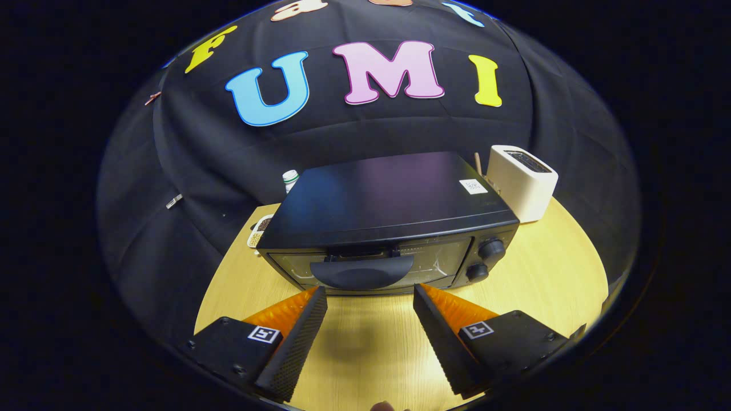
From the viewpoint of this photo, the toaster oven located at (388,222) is 19.4 cm away.
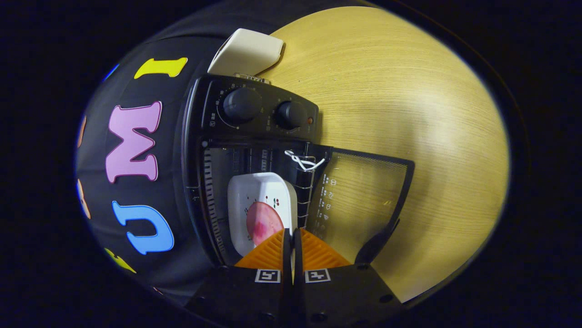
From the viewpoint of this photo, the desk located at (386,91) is 15.2 cm away.
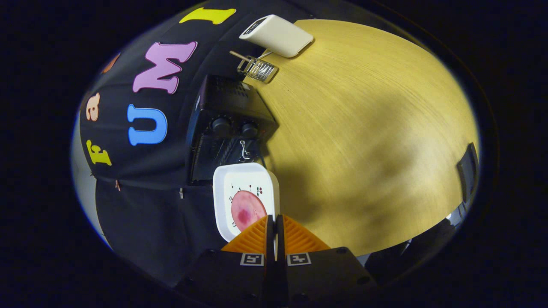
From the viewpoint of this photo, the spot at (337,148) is 23.2 cm away.
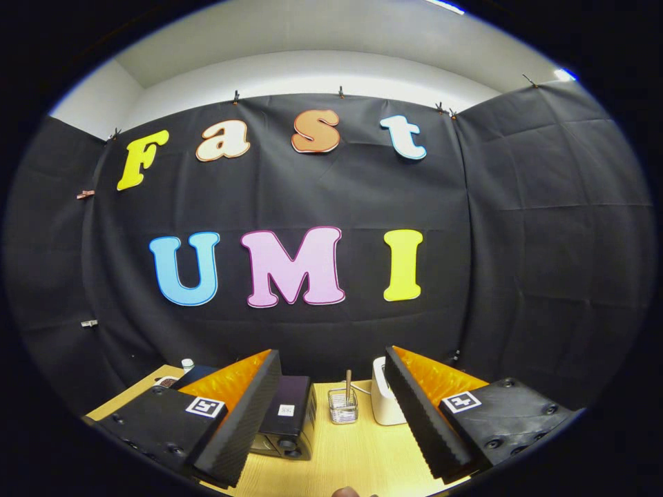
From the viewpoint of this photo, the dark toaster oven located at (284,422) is 26.1 cm away.
